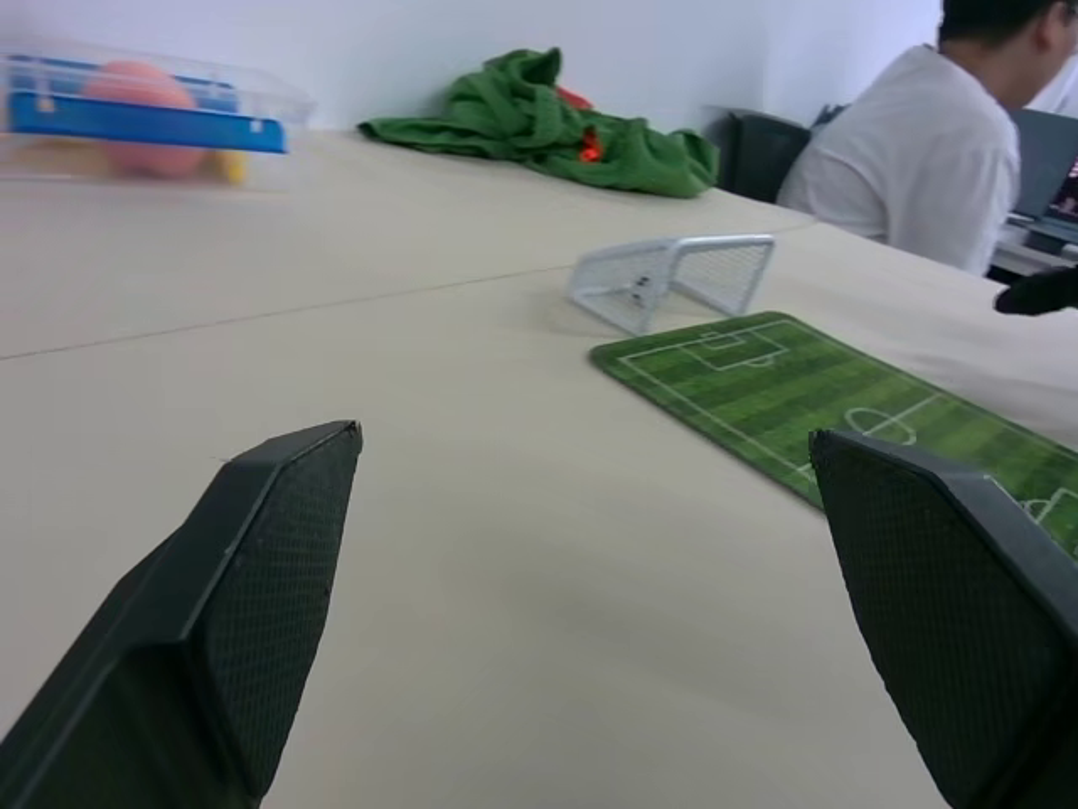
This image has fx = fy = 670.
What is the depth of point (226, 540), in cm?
6.4
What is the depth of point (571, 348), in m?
0.351
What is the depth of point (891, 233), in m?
1.095
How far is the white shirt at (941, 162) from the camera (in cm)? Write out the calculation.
Actual size ≈ 31.5 cm
Endpoints: (838, 118), (1016, 194)
Apparent size = √((1016 − 838)² + (194 − 118)²) = 194 px
Distance = focal length × actual size / apparent size = 670 × 31.5 / 194 = 108.8 cm
